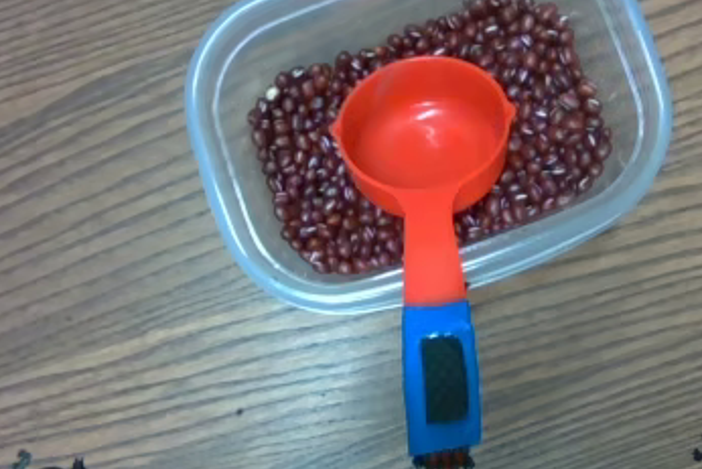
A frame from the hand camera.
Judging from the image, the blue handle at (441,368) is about 4 centimetres long.
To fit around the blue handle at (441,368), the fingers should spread 2 centimetres.
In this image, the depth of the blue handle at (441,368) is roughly 20 centimetres.
